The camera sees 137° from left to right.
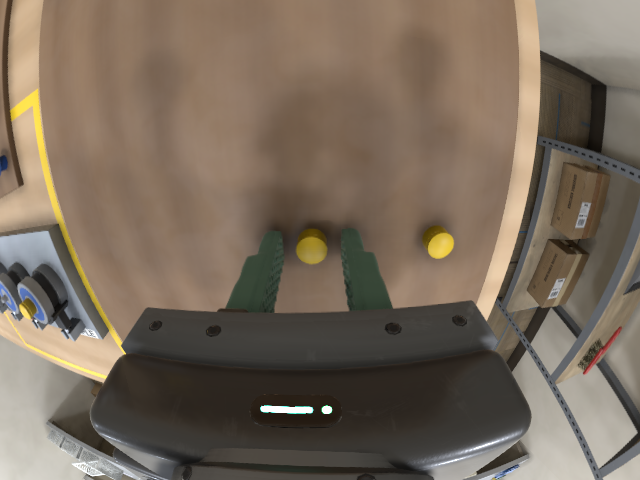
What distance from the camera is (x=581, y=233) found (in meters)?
0.766

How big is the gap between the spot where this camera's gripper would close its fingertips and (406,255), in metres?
0.063

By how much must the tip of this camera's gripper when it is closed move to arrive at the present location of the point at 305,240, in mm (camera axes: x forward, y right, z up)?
(-12, -3, 2)

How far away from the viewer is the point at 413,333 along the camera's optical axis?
0.218 feet

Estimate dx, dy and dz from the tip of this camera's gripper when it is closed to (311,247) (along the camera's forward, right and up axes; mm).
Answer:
(-11, 0, -2)

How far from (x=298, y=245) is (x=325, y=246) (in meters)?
0.016

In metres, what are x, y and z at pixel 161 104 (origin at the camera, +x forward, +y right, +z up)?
(0.124, -0.093, 0.079)

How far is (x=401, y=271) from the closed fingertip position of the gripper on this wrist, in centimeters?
6.5

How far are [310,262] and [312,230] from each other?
0.062 ft

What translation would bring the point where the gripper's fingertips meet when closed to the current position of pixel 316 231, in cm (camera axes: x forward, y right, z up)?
(-0.5, 0.3, 0.8)

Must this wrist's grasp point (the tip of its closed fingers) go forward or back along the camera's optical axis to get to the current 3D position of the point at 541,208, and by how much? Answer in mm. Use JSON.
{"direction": "forward", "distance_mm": 712}

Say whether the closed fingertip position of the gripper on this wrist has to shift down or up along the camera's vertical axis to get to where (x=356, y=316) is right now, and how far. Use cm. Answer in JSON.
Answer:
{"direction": "down", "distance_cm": 1.9}

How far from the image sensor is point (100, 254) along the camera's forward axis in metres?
0.171

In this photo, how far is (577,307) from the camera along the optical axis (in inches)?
36.99

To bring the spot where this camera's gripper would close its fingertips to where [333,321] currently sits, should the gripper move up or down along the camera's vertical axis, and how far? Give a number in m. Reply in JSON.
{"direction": "down", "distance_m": 0.020}

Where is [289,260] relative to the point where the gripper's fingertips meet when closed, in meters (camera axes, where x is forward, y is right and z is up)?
(0.009, -0.015, -0.011)

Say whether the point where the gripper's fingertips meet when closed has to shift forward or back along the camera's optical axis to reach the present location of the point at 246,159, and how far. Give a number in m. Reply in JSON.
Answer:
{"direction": "back", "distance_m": 0.021}

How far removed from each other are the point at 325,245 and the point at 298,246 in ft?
0.051

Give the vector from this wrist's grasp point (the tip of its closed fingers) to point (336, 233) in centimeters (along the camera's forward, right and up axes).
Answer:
(0.0, 1.5, 0.6)

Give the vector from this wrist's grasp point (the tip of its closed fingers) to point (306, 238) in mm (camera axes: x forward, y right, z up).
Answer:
(-12, -3, 3)
